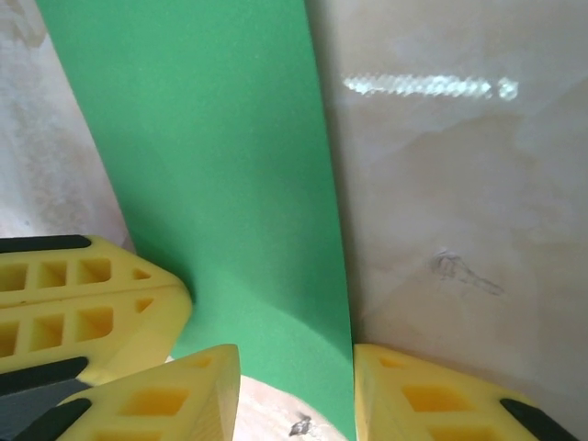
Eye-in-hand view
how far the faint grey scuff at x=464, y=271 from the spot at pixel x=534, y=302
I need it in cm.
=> 1.3 cm.
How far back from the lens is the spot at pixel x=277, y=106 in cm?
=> 8.3 cm.
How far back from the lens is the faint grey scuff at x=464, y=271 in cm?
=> 7.1 cm.
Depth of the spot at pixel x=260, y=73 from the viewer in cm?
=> 8.2 cm.
